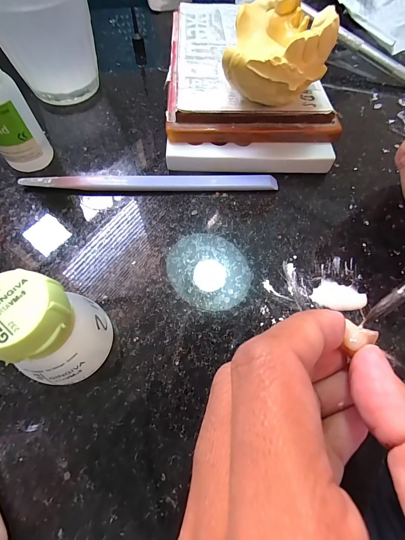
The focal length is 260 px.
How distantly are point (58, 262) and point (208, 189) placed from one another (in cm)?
8.5

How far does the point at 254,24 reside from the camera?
5.68 inches

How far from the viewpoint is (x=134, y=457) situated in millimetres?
92

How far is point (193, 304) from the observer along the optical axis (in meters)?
0.118

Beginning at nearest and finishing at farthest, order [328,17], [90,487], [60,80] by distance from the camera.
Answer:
[90,487]
[328,17]
[60,80]

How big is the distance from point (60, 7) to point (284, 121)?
134 millimetres

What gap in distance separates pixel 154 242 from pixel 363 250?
105 millimetres

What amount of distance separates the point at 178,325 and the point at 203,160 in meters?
0.091

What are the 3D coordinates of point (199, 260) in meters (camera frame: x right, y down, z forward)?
(-0.002, -0.005, 0.129)

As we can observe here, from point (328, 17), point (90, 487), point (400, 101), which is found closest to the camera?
point (90, 487)

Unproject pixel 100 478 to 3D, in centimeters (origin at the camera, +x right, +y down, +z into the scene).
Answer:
(-3.4, 7.0, 8.9)

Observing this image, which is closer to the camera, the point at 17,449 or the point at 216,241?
the point at 17,449

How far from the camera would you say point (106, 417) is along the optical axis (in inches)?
3.82

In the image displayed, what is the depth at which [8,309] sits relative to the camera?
7.1cm

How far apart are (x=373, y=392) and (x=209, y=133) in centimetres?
13.7

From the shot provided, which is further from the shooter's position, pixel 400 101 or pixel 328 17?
pixel 400 101

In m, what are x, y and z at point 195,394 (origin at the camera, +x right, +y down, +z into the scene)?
(-0.003, 0.048, 0.101)

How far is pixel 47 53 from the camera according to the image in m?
0.152

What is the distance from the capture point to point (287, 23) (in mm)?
134

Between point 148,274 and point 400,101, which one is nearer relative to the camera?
point 148,274

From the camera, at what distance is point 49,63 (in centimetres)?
15.6

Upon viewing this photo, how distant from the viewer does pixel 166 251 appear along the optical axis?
0.428ft

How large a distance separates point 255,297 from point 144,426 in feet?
0.223
